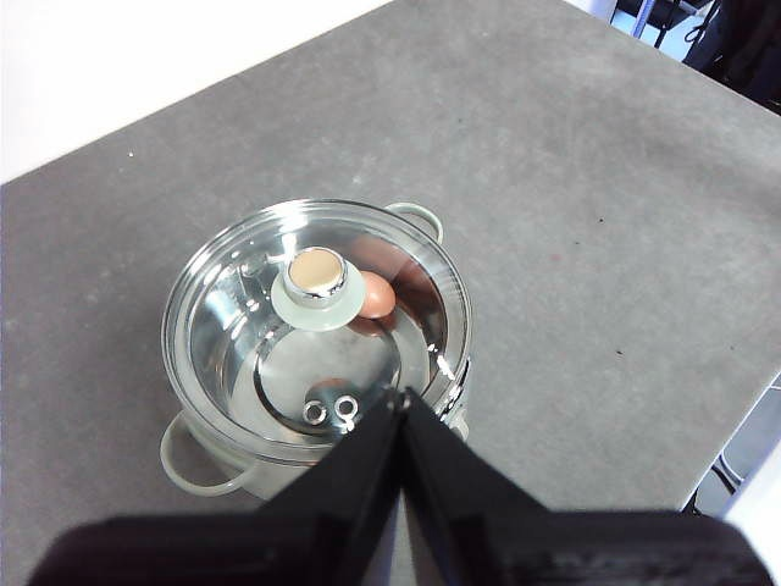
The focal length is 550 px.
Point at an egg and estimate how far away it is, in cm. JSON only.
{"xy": [381, 298], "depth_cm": 52.2}
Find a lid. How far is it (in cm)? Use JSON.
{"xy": [275, 359], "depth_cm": 54.7}
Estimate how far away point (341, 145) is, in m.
0.75
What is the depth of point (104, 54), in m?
0.67
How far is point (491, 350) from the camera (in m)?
0.59
